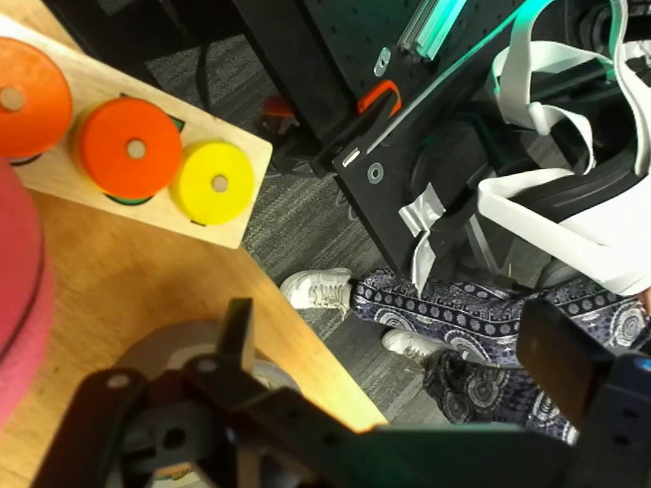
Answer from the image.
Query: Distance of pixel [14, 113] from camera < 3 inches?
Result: No
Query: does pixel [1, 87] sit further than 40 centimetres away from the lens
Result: No
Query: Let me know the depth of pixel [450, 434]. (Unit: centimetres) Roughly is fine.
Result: I'd estimate 10 centimetres.
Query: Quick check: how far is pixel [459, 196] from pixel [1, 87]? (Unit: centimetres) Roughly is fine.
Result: About 47 centimetres.
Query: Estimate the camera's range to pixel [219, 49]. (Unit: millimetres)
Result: About 1137 millimetres from the camera.
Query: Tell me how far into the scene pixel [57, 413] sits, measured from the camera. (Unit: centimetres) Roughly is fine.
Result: Pixel [57, 413] sits about 21 centimetres away.
